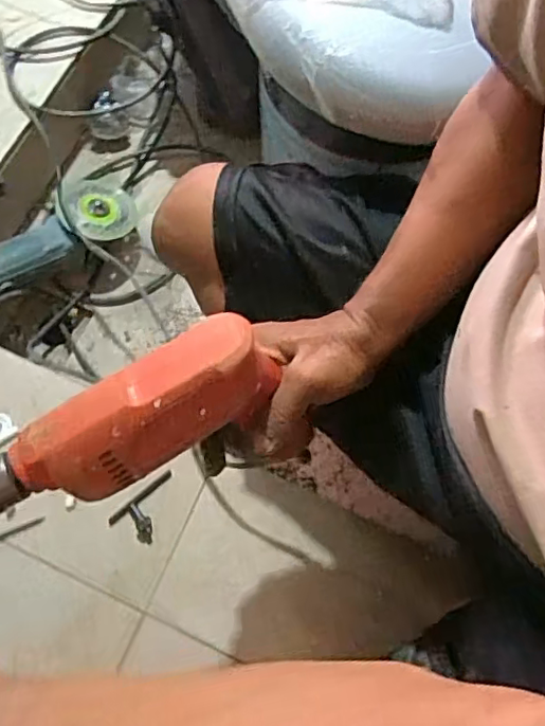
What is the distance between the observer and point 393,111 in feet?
1.596

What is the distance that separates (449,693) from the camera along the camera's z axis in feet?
0.879

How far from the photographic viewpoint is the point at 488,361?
354mm

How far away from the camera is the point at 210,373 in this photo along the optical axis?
1.281 feet

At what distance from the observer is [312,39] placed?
0.476 meters

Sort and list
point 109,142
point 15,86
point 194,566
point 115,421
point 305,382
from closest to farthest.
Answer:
point 115,421, point 305,382, point 194,566, point 15,86, point 109,142

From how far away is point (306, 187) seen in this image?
55.3cm

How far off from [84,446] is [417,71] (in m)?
0.380

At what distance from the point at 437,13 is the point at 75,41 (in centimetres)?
55.3

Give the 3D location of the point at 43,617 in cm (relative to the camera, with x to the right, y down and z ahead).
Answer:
(-22.1, 24.0, 63.6)

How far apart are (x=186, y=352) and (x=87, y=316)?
0.482 m

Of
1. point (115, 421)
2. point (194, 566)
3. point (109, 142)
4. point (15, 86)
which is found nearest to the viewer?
point (115, 421)

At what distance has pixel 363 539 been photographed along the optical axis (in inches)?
26.38

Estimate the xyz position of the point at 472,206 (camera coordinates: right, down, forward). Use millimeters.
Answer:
(143, -113, 428)

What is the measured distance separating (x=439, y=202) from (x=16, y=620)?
1.808 feet

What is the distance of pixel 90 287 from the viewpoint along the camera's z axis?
860 millimetres

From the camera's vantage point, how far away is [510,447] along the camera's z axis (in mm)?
339

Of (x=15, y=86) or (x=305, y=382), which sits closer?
(x=305, y=382)

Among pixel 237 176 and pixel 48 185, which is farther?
pixel 48 185

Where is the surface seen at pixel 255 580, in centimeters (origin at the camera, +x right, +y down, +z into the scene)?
(-1.7, 21.0, 64.7)

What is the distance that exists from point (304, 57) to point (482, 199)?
0.620 feet

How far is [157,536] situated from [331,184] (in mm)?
394

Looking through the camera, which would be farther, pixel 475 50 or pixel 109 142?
pixel 109 142
